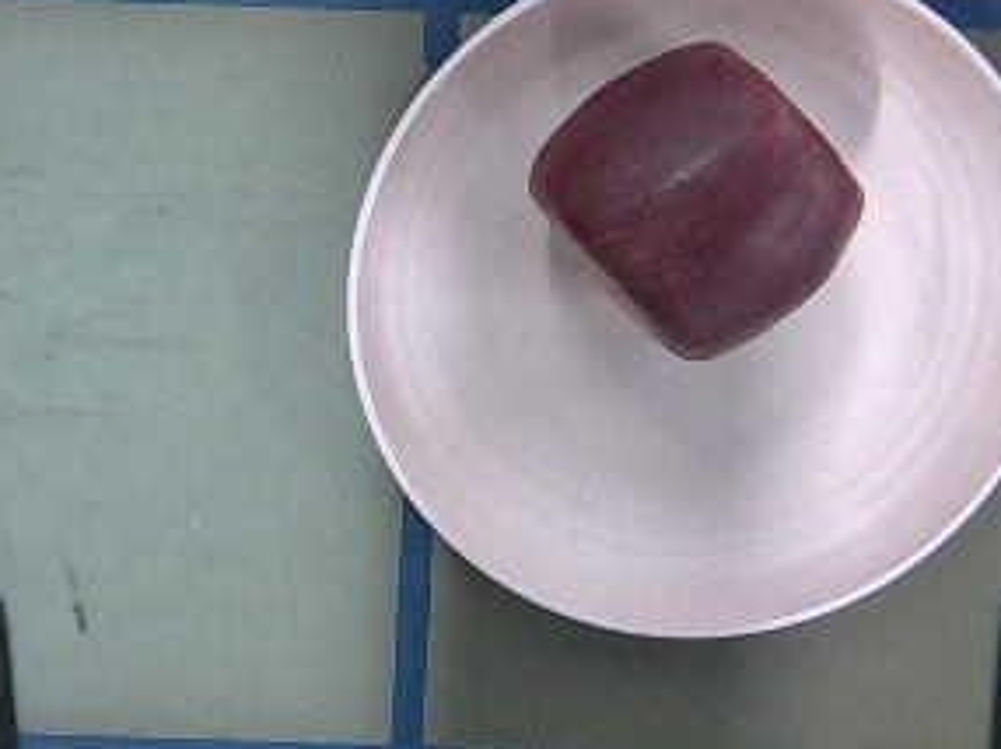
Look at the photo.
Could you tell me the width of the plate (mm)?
Approx. 196 millimetres
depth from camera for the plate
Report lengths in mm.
Approx. 485 millimetres
